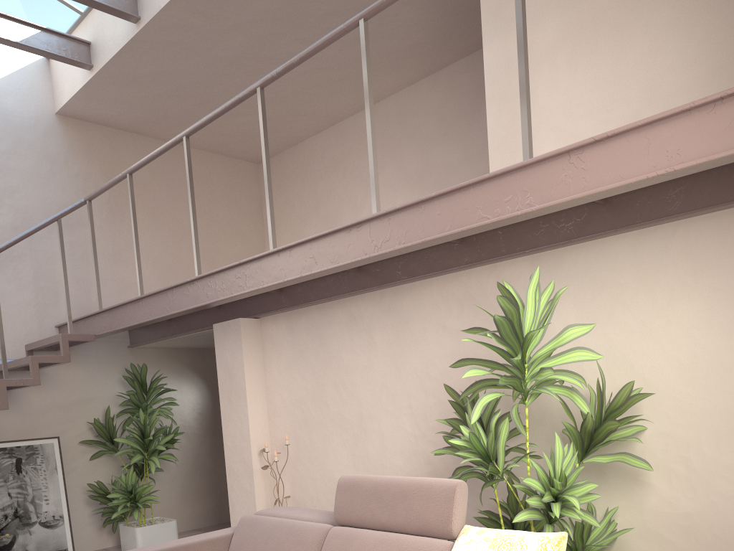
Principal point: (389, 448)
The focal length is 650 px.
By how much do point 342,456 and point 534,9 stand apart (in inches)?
114

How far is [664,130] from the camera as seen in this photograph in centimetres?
225

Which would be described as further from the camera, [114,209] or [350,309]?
[114,209]

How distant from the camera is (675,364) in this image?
300 centimetres

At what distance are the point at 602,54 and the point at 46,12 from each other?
16.4ft

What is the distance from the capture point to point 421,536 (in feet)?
9.71

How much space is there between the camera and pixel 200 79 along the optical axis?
5.80 m

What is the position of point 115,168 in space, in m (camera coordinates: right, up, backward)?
(-2.80, 2.87, -6.67)

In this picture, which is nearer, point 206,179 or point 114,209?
point 114,209

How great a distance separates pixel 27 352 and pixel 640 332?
5465 mm

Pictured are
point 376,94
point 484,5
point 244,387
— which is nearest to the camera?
point 484,5

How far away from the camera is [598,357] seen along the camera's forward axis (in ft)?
9.09

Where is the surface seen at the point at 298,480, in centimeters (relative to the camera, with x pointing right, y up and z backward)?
(-70, -24, -506)

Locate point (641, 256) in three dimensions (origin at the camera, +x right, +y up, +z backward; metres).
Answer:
(1.18, 0.90, -3.05)

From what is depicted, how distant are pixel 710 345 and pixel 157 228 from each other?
5997mm

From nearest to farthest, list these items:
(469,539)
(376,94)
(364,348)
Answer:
(469,539) → (364,348) → (376,94)

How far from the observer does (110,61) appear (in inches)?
212

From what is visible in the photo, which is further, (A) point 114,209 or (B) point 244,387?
(A) point 114,209

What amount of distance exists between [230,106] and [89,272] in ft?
10.6

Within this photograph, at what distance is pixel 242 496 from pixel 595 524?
3164mm

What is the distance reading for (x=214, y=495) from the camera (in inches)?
296

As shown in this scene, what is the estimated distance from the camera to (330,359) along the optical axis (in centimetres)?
465

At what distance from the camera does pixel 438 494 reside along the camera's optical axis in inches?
113
